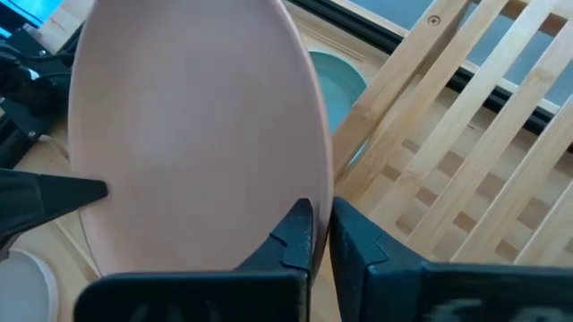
nearer of the spot at pixel (404,182) and the spot at pixel (228,133) ... the spot at pixel (228,133)
